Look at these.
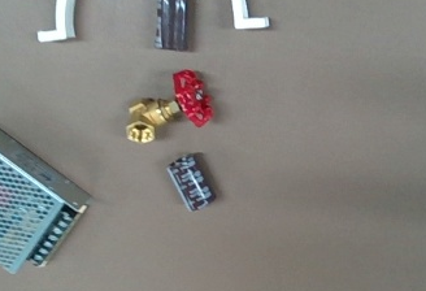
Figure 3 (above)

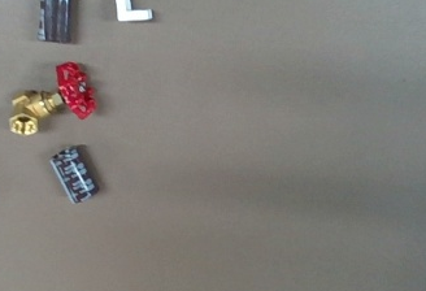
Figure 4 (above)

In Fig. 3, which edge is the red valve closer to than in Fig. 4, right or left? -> Right
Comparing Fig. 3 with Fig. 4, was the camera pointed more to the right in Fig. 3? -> No
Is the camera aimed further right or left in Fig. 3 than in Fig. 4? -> Left
